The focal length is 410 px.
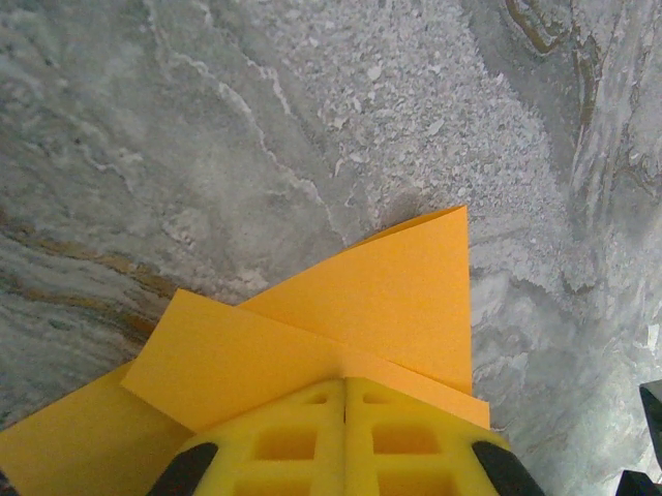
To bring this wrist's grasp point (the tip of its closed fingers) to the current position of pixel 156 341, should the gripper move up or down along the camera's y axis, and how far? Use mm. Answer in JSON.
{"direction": "up", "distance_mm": 20}

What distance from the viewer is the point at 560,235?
15.3 centimetres

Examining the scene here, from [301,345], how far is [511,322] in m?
0.09

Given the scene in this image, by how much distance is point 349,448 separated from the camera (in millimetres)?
61

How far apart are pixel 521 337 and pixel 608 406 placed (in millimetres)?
149

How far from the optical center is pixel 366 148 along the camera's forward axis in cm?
8.6

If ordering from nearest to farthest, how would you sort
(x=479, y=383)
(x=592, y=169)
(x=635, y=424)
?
(x=479, y=383) < (x=592, y=169) < (x=635, y=424)

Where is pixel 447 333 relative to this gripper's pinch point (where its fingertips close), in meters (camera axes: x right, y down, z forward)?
(0.029, -0.012, 0.016)

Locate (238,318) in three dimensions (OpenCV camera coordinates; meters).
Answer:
(-0.017, 0.012, 0.072)

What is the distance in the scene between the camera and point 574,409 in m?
0.20

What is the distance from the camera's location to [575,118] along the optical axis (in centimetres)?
14.3

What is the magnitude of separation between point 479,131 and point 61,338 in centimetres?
10.4

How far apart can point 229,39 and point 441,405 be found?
3.84 inches

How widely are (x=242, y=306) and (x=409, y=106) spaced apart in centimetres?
5.7

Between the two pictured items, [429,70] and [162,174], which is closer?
[162,174]

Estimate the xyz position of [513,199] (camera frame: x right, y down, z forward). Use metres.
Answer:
(0.056, -0.015, 0.127)

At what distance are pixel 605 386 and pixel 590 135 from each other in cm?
15.6

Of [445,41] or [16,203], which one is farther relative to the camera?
[445,41]

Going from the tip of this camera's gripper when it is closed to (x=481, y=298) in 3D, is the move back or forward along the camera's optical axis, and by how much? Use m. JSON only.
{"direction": "forward", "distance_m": 0.033}

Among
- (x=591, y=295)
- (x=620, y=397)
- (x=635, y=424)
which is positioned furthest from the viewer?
(x=635, y=424)

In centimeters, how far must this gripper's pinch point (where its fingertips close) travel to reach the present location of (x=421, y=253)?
3.9

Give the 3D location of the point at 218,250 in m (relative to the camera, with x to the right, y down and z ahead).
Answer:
(-0.020, 0.000, 0.069)

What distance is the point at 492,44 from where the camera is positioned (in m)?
0.11

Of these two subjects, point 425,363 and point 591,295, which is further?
point 591,295

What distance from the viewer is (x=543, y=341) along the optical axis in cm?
16.3

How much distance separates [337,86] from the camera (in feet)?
0.26

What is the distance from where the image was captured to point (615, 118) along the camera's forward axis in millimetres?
166
